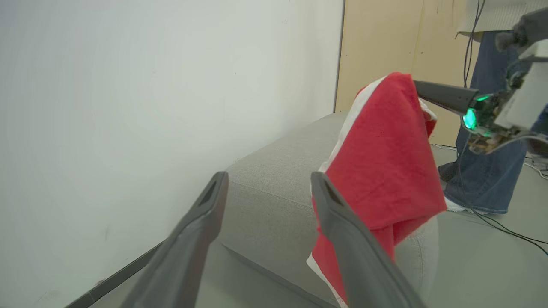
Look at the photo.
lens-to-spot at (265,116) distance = 1121 mm
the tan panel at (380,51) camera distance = 1801 mm
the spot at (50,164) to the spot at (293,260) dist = 601 mm
